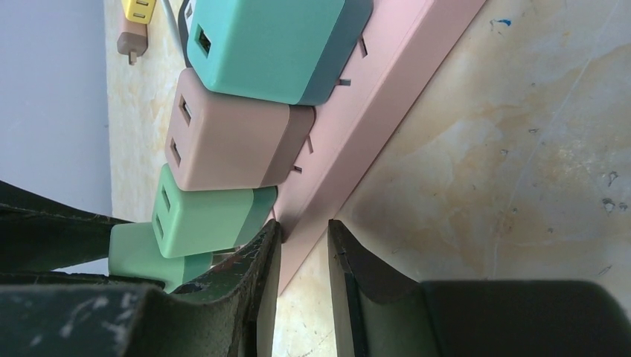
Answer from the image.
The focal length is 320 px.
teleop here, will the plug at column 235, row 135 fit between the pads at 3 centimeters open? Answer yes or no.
No
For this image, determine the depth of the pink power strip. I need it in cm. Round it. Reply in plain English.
About 9 centimeters from the camera.
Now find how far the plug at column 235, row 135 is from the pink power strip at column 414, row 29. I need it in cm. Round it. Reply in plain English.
It comes to 7 centimeters.
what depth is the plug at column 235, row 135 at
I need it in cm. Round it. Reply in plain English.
11 centimeters, roughly.
